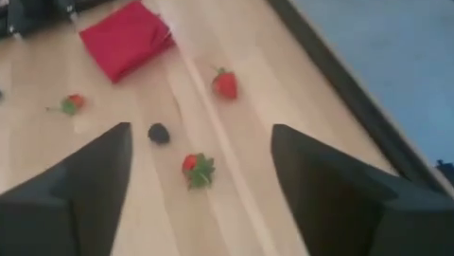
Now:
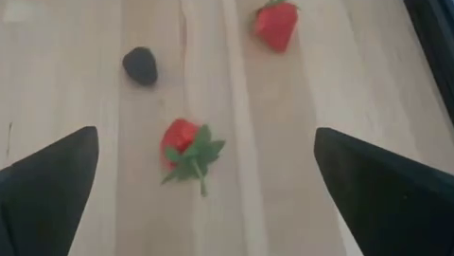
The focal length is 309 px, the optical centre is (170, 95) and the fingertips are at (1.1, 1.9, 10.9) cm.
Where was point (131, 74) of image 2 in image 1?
[154, 139]
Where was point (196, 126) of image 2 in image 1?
[196, 155]
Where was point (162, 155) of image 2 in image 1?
[184, 176]
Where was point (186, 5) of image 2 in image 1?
[174, 90]
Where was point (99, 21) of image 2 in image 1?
[128, 116]
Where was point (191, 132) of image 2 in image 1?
[194, 159]
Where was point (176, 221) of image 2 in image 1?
[202, 210]
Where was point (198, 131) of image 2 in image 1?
[197, 157]
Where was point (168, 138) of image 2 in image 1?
[185, 167]
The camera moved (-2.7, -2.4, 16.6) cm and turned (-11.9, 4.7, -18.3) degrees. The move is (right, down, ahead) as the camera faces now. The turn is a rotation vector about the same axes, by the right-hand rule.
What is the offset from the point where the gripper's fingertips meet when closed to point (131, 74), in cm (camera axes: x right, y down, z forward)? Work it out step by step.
In image 1: (154, 139)
Lens distortion: small
Corrected for the turn = (154, 139) rotated by (11.9, -4.7, 18.3) degrees = (126, 64)
Shift in y = 64 − 74 = -10 px
Pixels from centre = 64 − 95 = -31 px
Depth = (focal length × move down − pixels from centre × move ahead) / shift = (309 × (-2.4) − (-31) × 16.6) / (-10) = (-741.6 − (-514.6)) / (-10) = -227 / (-10) = 22.7 cm
Right of the camera = (x − centre x) × depth / focal length = (131 − 170) × 22.7 / 309 = -2.9 cm
Down from the camera = (y − centre y) × depth / focal length = (74 − 95) × 22.7 / 309 = -1.5 cm
Offset = (right, down, depth) − fingertips = (-2.9, -1.5, 22.7) − (1.1, 1.9, 10.9) = (-4.0, -3.4, 11.8) cm
If I closed now, would that point be between the fingertips? no
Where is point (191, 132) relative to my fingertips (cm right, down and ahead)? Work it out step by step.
In image 1: (194, 159)
Lens distortion: small
Corrected for the turn = (194, 159) rotated by (11.9, -4.7, 18.3) degrees = (158, 95)
Shift in y = 95 − 132 = -37 px
Pixels from centre = 95 − 95 = 0 px
Depth = (focal length × move down − pixels from centre × move ahead) / shift = (309 × (-2.4) − 0 × 16.6) / (-37) = (-741.6 − 0) / (-37) = -741.6 / (-37) = 20.0 cm
Right of the camera = (x − centre x) × depth / focal length = (191 − 170) × 20.0 / 309 = 1.4 cm
Down from the camera = (y − centre y) × depth / focal length = (132 − 95) × 20.0 / 309 = 2.4 cm
Offset = (right, down, depth) − fingertips = (1.4, 2.4, 20.0) − (1.1, 1.9, 10.9) = (0.3, 0.5, 9.1) cm
If I closed now, would that point be between the fingertips? no
